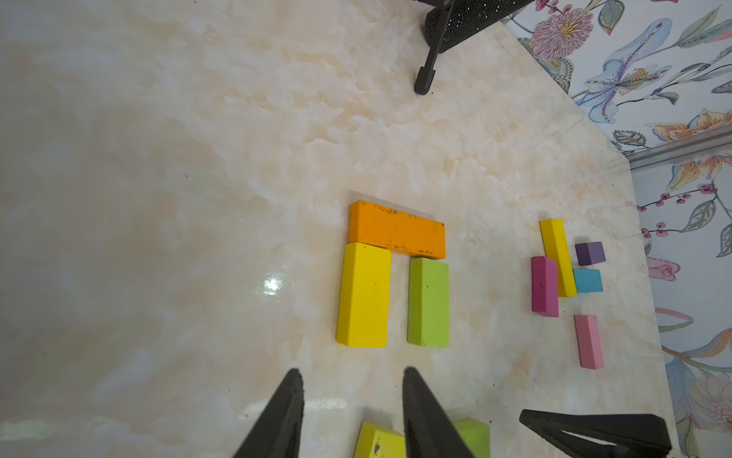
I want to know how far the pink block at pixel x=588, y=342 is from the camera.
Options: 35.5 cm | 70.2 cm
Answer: 35.5 cm
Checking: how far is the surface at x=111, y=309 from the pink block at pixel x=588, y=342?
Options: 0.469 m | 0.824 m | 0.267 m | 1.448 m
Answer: 0.469 m
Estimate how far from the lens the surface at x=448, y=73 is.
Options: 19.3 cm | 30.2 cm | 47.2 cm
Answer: 30.2 cm
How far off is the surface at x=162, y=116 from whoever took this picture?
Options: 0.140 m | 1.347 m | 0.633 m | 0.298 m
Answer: 0.140 m
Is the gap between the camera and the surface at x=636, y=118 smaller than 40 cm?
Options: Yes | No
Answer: No
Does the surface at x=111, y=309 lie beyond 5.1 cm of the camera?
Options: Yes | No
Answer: Yes
